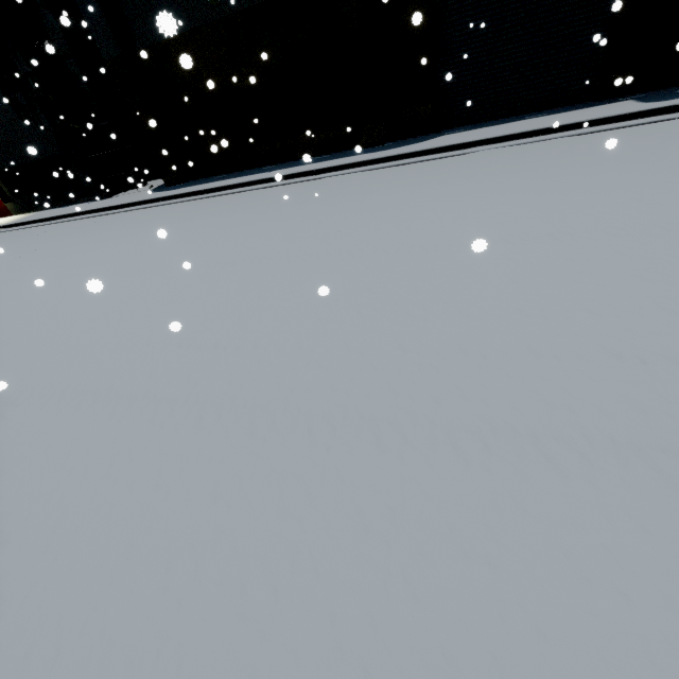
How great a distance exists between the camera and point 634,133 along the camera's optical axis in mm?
8320

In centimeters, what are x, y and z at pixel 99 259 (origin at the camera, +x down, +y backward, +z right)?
(-228, -966, -684)

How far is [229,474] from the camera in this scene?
9.68 ft

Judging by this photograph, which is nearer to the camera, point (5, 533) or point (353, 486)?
point (353, 486)

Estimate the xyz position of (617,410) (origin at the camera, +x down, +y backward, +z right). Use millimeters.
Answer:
(554, -2664, 2185)

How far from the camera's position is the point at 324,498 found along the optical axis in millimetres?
2604

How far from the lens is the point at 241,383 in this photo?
391cm

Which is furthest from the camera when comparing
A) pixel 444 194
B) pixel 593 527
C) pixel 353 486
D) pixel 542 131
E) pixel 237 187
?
pixel 237 187

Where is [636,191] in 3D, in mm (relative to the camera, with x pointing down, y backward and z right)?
(-2488, -5707, 4985)

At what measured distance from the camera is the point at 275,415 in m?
3.40

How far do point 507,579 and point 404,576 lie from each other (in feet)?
1.94

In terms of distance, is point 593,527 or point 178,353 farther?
point 178,353

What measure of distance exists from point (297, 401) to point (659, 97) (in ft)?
44.5

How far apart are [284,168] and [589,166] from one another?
10.5 m

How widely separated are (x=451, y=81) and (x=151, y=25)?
11707 mm

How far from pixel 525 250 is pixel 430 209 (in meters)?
2.75

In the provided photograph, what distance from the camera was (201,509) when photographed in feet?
8.98

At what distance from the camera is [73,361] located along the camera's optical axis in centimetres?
520

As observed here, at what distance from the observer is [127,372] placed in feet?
15.1

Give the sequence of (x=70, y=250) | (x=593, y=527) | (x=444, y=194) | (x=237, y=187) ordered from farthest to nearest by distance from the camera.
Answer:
(x=237, y=187)
(x=70, y=250)
(x=444, y=194)
(x=593, y=527)

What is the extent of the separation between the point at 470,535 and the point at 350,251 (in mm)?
4996

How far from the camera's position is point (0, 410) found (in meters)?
4.55

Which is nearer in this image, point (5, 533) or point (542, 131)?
point (5, 533)
